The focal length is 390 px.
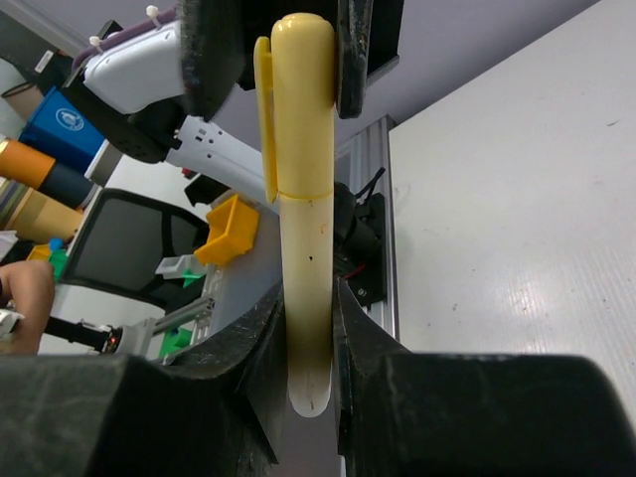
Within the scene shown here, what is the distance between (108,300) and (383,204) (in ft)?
3.836

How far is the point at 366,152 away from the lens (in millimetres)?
773

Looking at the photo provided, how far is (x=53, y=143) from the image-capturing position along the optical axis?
2.367 meters

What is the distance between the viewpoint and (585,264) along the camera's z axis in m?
0.406

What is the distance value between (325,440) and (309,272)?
0.502 m

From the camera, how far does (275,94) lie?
0.290 ft

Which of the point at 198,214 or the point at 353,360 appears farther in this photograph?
the point at 198,214

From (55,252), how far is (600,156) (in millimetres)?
2391

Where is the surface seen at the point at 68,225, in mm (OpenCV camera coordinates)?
(-1505, -68, 2261)

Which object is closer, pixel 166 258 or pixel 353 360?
pixel 353 360

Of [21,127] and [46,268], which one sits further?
[21,127]

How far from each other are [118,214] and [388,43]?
158.4 cm

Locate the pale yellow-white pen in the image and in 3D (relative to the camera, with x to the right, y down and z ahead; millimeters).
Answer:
[306,248], at (-5, 3, 104)

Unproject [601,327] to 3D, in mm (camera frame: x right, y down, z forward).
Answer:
(265, 87, 371)

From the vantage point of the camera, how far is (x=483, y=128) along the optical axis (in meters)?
0.594

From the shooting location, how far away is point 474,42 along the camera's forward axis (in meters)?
0.650

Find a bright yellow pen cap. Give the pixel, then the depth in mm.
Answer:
[301, 99], 87 mm

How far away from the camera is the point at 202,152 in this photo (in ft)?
1.543

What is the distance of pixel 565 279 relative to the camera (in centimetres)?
41.3
